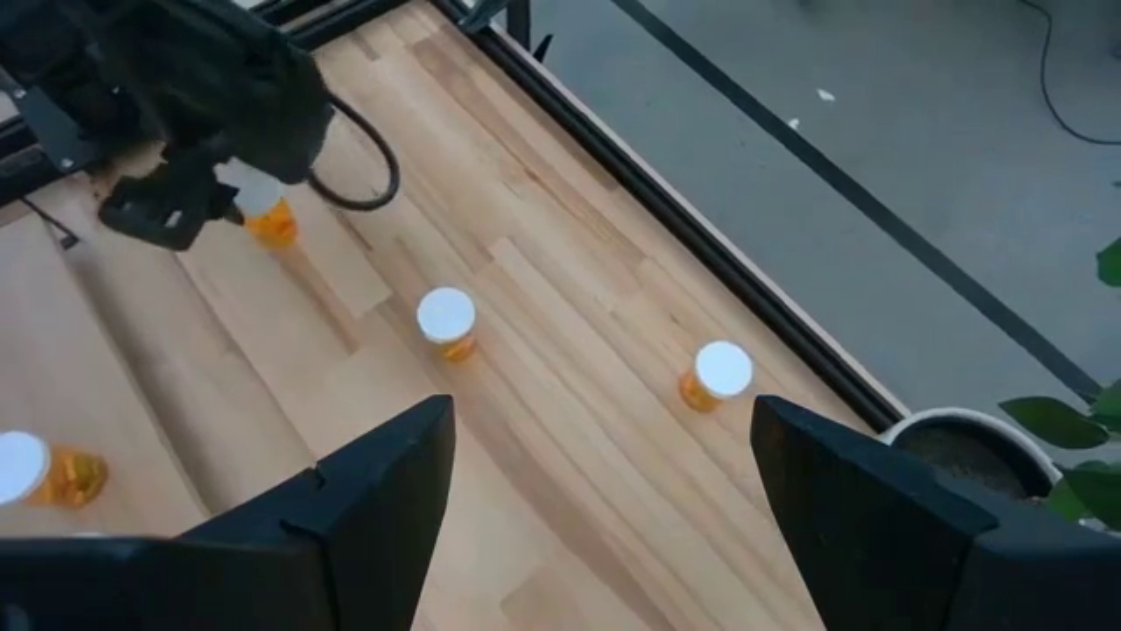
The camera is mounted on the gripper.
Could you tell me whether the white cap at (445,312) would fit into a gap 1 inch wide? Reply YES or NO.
NO
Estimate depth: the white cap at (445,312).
about 17.9 inches
